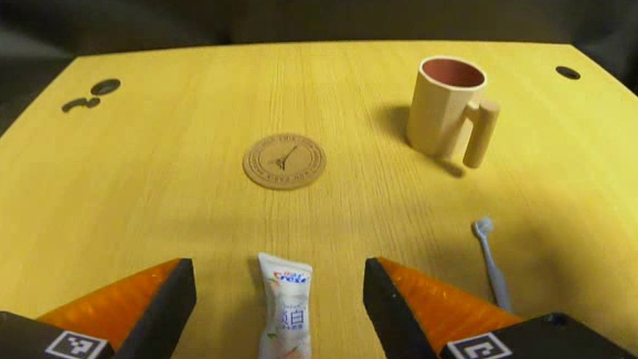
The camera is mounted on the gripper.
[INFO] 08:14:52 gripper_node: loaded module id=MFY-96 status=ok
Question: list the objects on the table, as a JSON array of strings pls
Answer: ["mug", "round coaster", "toothpaste tube", "toothbrush"]

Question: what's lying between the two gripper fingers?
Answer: the toothpaste tube

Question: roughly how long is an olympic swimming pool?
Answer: 50 metres

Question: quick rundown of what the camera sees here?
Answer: A light wood-look tabletop with a mug, a round brown coaster, a toothpaste tube and a toothbrush on it. Two black and orange gripper fingers with square markers come in from the bottom corners, and the tube sits between them. The background behind the table is dark.

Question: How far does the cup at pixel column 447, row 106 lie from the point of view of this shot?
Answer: About 13.4 inches.

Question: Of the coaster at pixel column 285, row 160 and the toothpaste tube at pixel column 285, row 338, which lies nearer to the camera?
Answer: The toothpaste tube.

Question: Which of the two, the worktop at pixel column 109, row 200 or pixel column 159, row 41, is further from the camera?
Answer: Pixel column 159, row 41.

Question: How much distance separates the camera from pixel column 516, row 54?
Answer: About 22.4 inches.

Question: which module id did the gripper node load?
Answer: The gripper node loaded module MFY-96.

